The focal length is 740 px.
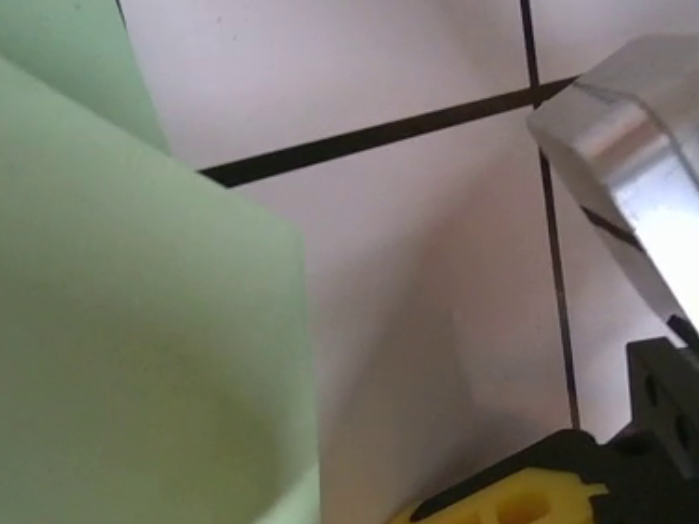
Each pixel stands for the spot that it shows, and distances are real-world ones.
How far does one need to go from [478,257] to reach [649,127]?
0.077 meters

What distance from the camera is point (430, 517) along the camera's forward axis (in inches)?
5.43

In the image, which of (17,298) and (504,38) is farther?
(504,38)

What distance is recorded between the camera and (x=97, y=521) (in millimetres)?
106

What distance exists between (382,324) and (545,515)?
0.151 ft

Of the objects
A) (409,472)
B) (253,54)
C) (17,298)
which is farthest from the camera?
(409,472)

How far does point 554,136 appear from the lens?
0.338ft

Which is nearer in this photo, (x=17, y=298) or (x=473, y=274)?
(x=17, y=298)

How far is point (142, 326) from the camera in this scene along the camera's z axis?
109 millimetres

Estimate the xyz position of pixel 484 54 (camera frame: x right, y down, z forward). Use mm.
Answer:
(29, -45, 160)

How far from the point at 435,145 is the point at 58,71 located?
3.00 inches

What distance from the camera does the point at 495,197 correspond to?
165mm

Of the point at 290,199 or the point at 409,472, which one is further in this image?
the point at 409,472

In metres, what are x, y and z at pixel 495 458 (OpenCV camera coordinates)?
(0.034, 0.046, 0.170)

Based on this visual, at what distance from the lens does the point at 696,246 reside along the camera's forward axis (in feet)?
0.292

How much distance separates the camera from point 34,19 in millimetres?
98

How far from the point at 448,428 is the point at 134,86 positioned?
0.312 feet

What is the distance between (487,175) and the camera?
163mm

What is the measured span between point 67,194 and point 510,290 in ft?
0.341

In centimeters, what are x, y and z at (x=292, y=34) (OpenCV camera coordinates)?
(-0.9, -3.8, 12.6)

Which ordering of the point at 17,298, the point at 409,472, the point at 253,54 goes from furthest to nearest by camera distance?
the point at 409,472
the point at 253,54
the point at 17,298

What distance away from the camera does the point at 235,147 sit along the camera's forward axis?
0.119m
